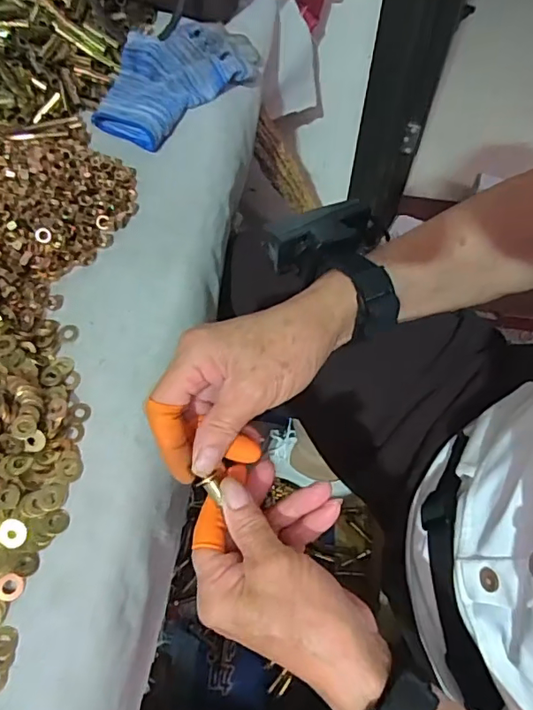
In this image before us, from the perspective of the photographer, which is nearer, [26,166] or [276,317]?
[276,317]

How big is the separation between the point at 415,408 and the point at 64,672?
0.360 m

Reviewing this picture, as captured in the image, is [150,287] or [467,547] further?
[150,287]

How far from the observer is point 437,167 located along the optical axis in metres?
1.666

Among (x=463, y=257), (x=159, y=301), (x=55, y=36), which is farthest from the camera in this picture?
(x=55, y=36)

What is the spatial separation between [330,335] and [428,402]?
0.236m

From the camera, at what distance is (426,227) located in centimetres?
35.2

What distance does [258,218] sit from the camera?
0.981 metres

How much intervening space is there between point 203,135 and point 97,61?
0.492 ft

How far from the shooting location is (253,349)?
0.956 feet

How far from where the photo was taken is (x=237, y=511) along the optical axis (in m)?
0.298

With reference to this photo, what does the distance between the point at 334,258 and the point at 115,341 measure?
0.191 meters

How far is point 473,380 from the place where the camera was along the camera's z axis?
46.9 cm

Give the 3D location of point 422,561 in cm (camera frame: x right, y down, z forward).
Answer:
(11.6, 15.4, 38.7)

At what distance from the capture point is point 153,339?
1.352 ft

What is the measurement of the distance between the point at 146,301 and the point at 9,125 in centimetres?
23.0

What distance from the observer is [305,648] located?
24.8 centimetres

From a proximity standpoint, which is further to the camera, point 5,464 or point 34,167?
point 34,167

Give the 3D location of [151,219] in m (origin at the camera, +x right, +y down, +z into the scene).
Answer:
(-0.103, -0.121, 0.469)

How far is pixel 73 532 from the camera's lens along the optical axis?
0.336 metres

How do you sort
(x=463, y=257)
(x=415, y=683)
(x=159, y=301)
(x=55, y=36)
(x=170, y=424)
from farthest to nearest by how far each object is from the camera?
(x=55, y=36) → (x=159, y=301) → (x=463, y=257) → (x=170, y=424) → (x=415, y=683)

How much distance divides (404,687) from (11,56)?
599 millimetres

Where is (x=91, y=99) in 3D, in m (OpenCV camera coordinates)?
(-0.178, -0.259, 0.533)
